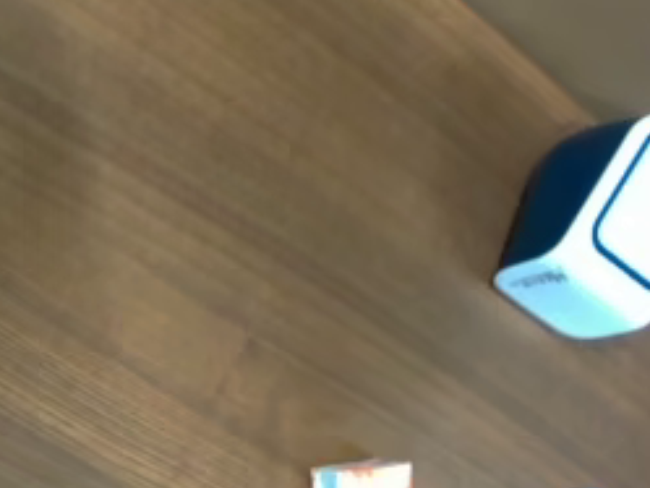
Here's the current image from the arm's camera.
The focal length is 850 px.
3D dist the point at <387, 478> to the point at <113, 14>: 0.29 meters
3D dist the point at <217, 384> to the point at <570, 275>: 0.22 meters
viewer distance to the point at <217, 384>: 0.46 meters
